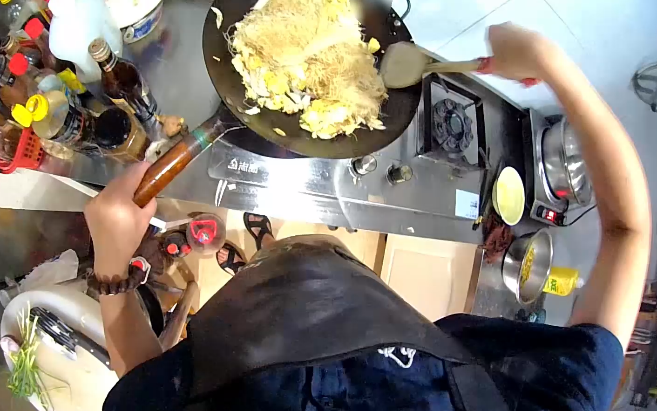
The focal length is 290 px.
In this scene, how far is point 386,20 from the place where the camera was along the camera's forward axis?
48.4 cm

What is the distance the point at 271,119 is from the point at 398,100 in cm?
24.4

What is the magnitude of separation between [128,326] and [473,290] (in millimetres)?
839

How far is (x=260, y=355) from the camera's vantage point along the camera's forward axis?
0.688 ft

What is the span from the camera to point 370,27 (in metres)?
0.495

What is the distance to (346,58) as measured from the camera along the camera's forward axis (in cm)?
46.0

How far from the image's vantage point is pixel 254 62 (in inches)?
16.74

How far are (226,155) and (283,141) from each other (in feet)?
0.519

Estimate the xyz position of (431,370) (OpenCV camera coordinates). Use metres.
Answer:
(0.086, 0.130, 0.190)

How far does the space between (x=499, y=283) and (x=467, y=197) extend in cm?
33.6

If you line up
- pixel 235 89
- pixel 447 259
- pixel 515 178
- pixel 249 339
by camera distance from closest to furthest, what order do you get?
pixel 249 339, pixel 235 89, pixel 515 178, pixel 447 259

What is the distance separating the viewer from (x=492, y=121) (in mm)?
821

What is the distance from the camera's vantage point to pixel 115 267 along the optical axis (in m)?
0.249

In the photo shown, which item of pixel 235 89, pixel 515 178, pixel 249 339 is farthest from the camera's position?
pixel 515 178

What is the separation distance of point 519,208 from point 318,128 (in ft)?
2.254

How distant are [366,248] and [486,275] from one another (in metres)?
0.716

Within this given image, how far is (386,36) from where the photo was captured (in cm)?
49.7

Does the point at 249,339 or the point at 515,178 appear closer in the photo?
the point at 249,339

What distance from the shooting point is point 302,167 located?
1448 millimetres

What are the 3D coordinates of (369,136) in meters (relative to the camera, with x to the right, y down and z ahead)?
(0.071, -0.116, 0.477)

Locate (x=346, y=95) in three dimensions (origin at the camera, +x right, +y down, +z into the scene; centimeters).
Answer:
(3.6, -19.1, 47.5)

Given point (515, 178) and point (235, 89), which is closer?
point (235, 89)
